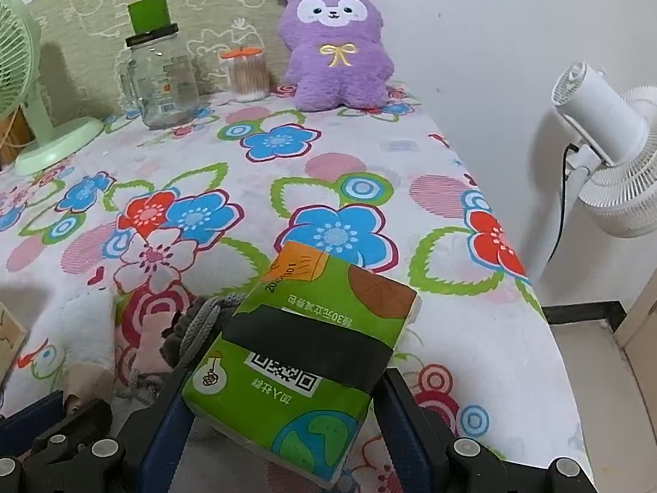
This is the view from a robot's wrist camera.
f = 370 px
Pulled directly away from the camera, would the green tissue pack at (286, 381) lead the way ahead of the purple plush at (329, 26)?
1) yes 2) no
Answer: 2) no
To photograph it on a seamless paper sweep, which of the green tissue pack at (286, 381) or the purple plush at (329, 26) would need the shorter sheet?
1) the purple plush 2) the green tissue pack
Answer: 2) the green tissue pack
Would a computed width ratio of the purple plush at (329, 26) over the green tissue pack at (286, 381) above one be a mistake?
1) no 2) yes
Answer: 1) no
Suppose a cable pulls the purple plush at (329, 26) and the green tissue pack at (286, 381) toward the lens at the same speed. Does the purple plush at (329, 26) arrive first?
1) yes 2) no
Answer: 2) no
